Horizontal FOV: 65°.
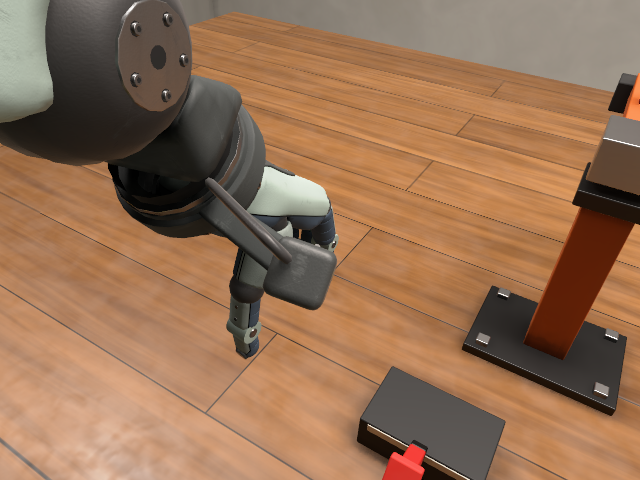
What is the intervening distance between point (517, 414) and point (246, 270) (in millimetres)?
456

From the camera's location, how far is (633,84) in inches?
24.36

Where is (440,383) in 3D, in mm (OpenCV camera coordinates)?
(145, 173, 607)

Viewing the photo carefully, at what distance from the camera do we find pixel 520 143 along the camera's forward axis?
111.9 cm

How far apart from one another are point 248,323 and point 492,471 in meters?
0.385

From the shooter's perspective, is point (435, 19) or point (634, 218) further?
point (435, 19)

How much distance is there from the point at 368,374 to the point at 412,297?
0.154 meters

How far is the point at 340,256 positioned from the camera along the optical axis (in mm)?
788

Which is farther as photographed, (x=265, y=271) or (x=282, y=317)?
(x=282, y=317)

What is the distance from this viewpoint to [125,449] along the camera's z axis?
52.7 cm

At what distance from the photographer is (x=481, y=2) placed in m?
3.275

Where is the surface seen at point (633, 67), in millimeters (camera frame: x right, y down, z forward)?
(1886, -1038, 3025)

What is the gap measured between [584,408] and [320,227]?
466 millimetres

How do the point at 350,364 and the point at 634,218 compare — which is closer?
the point at 634,218

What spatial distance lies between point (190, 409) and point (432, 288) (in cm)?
37.5

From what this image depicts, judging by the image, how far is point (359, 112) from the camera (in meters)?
1.219

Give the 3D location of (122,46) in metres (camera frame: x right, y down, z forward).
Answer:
(-0.050, -0.049, 0.128)

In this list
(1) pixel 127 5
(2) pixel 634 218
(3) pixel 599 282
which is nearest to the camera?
(1) pixel 127 5

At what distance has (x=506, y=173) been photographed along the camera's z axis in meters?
1.012

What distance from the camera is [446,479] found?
1.609ft

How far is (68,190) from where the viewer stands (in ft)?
2.973

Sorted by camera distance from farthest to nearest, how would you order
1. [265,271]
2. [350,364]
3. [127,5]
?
[350,364] → [265,271] → [127,5]

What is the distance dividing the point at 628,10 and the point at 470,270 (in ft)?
9.713
